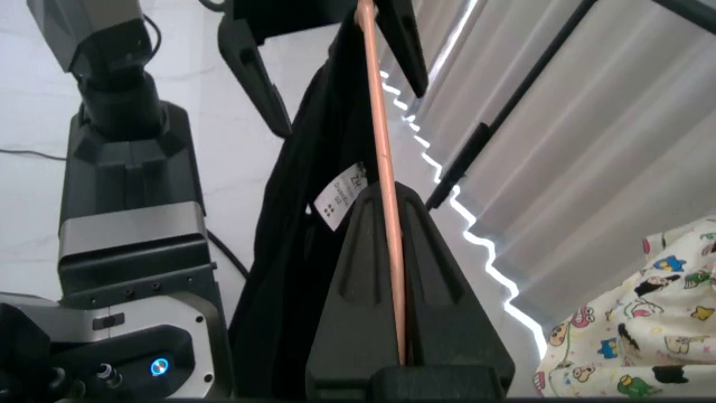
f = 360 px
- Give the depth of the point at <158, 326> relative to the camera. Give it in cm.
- 36.8 centimeters.
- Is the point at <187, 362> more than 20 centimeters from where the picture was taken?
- Yes.
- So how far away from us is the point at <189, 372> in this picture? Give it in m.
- 0.353 meters.
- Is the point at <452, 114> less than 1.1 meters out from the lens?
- No.
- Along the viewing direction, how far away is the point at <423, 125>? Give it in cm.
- 220.6 centimeters.
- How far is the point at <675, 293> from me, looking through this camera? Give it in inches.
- 20.0 inches.
